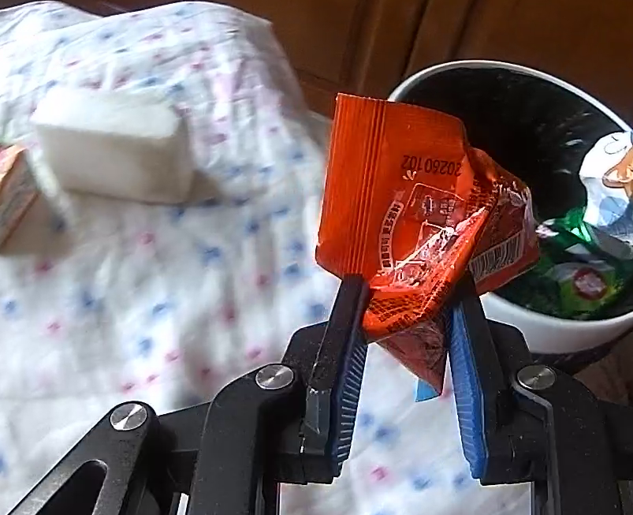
Operator: Where in the image do you see a white block, and how far from the camera (in cm)?
Robot: (114, 154), 20.3 centimeters
Operator: Is there a crumpled orange-red snack packet in this image? (Y/N)
Robot: Y
